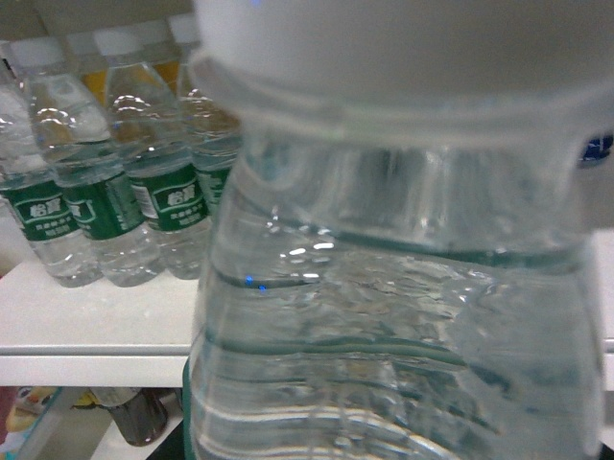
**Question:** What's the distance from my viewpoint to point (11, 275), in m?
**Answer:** 0.45 metres.

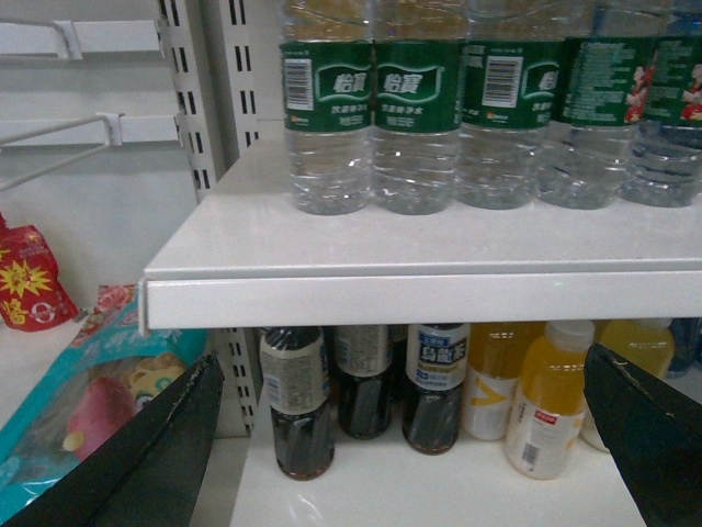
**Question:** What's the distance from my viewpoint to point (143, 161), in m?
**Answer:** 0.57 metres.

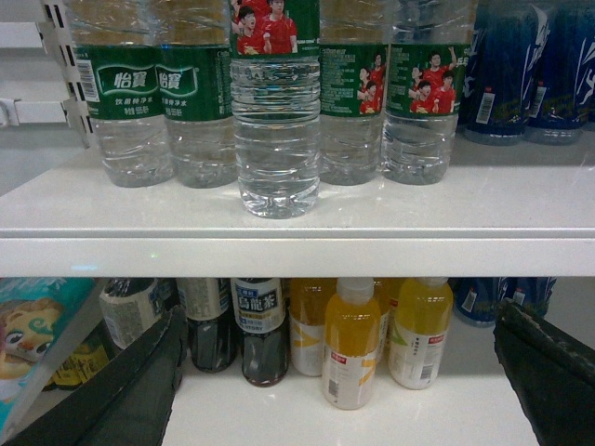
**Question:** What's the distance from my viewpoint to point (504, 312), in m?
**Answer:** 0.09 metres.

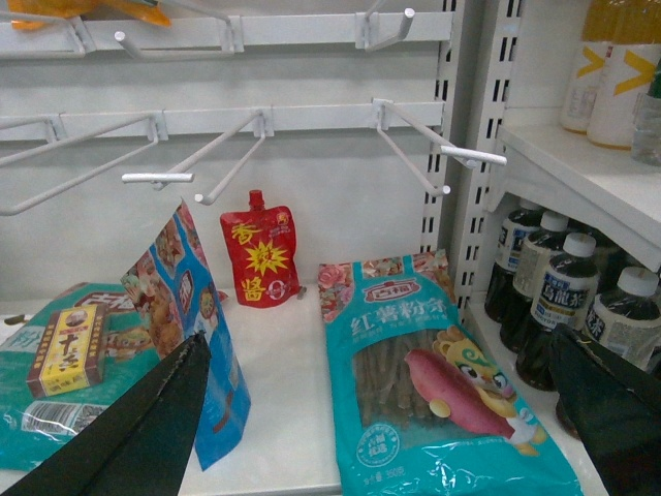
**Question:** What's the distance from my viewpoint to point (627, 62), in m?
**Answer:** 0.42 metres.

